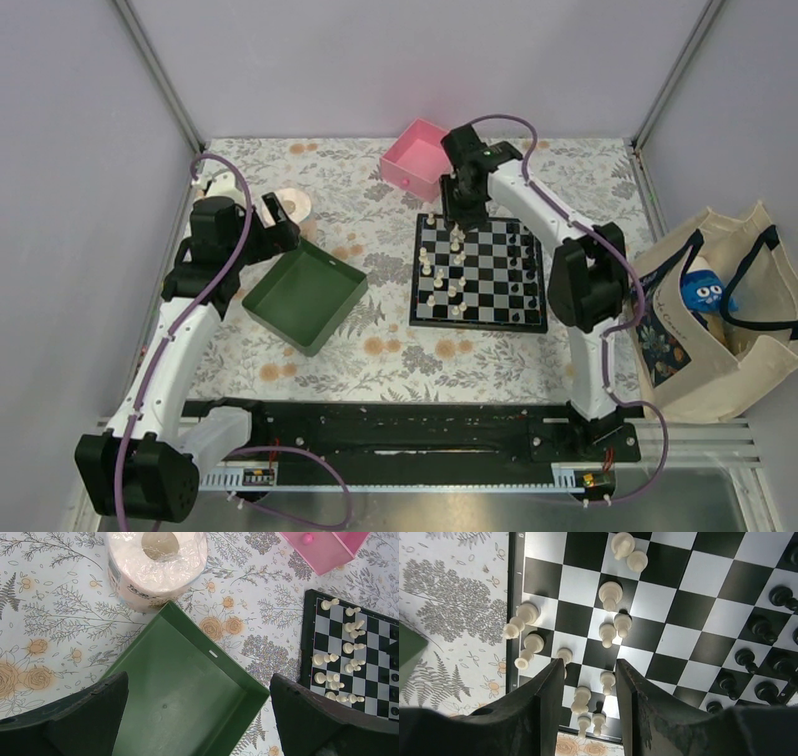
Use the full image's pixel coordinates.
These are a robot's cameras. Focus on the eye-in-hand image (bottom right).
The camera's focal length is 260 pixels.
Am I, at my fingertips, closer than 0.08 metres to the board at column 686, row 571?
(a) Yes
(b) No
b
